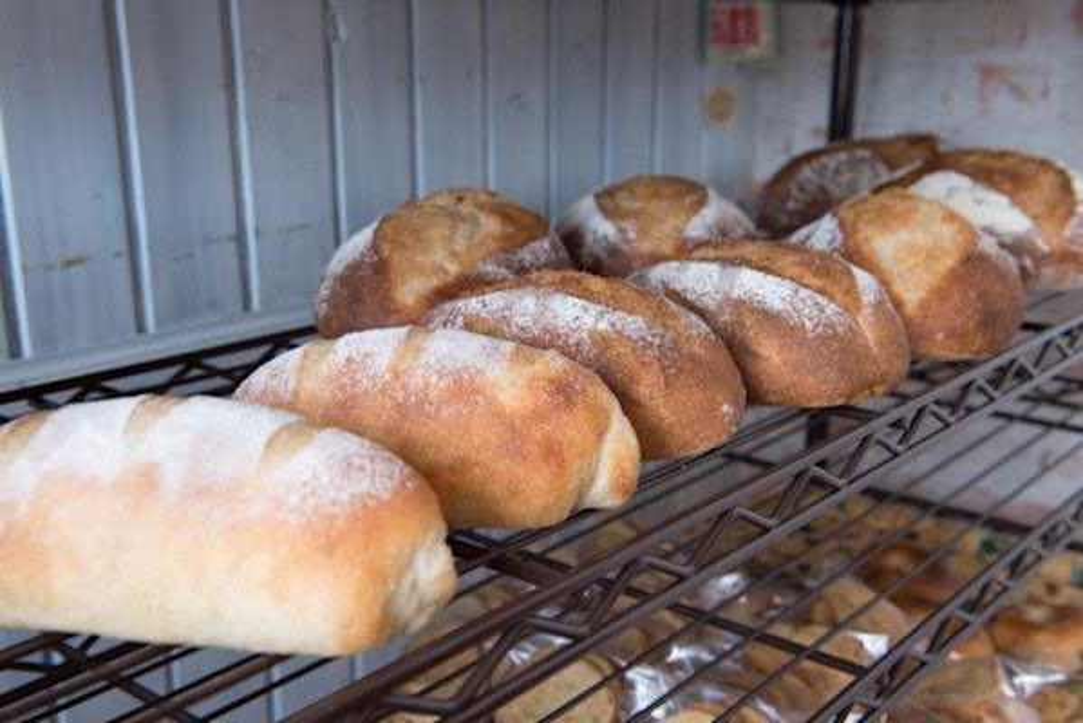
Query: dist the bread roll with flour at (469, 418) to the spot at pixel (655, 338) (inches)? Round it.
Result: Estimated: 6 inches.
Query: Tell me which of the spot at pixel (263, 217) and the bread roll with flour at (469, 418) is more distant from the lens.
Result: The spot at pixel (263, 217) is more distant.
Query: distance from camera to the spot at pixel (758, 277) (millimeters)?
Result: 1076 millimeters from the camera.
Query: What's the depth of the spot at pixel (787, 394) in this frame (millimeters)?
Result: Looks like 1052 millimeters.
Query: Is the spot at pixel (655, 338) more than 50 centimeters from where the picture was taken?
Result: Yes.
